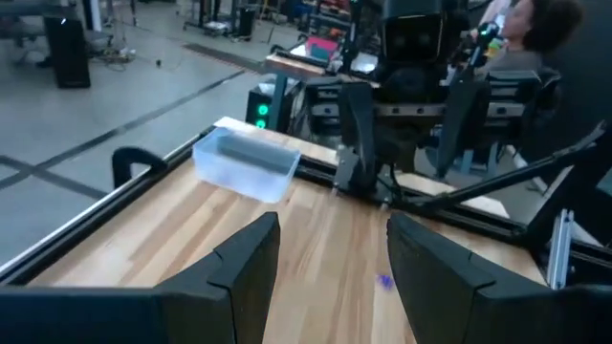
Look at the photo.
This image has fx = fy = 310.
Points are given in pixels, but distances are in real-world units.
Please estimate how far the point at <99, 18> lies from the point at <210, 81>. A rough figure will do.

Roughly 169 cm.

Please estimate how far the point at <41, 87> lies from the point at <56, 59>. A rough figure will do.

Roughly 28 cm.

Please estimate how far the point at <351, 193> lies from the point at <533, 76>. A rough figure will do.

Roughly 44 cm.

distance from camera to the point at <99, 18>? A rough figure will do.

Roughly 385 cm.

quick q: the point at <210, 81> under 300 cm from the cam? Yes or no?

No.

